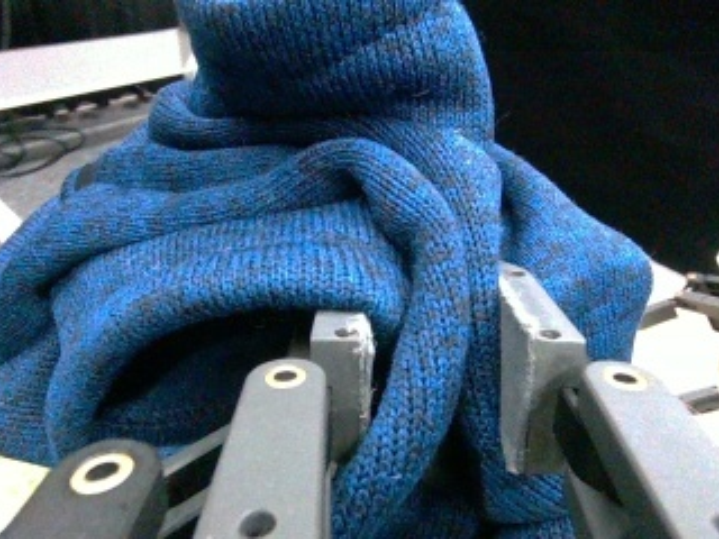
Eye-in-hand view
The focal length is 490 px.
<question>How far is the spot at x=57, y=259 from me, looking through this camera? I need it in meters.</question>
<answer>Around 0.101 m.</answer>
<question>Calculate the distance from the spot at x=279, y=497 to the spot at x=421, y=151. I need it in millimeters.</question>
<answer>~71 mm</answer>
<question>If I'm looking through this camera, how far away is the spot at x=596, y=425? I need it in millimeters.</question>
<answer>Around 65 mm.</answer>
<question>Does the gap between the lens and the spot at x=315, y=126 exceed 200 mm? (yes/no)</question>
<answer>No.</answer>
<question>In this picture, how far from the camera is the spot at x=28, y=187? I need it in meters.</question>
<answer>Its depth is about 1.596 m.</answer>
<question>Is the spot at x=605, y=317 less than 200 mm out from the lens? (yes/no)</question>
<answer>Yes.</answer>
